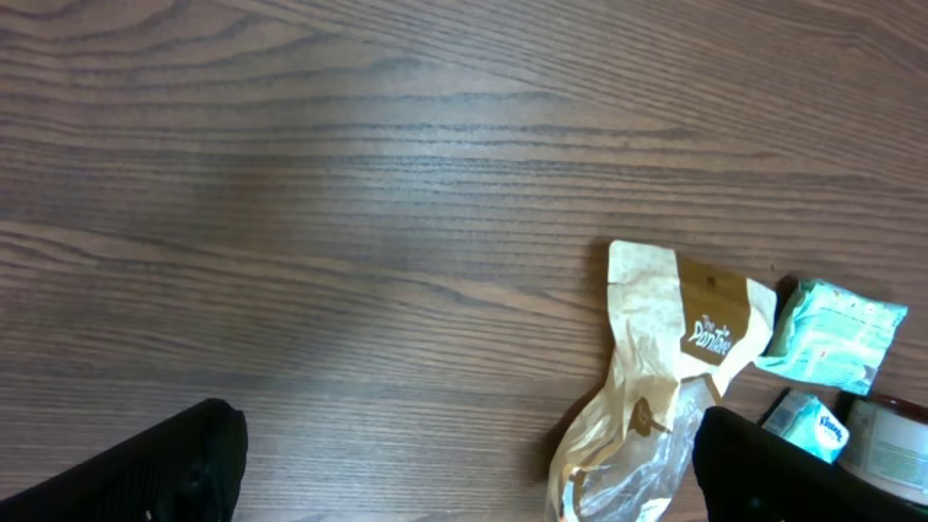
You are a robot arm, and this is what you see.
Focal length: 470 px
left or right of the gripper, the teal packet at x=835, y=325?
Right, I think.
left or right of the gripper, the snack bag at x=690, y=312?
Right, I think.
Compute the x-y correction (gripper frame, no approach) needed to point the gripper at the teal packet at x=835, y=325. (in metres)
Shift 0.268 m right and 0.117 m down.
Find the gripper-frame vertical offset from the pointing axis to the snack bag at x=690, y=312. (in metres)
Go 0.076 m down.
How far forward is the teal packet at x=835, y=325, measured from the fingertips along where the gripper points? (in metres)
0.212 m forward.
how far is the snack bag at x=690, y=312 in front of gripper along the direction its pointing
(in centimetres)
The snack bag at x=690, y=312: 16.6 cm.
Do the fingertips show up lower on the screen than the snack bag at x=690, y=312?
Yes.
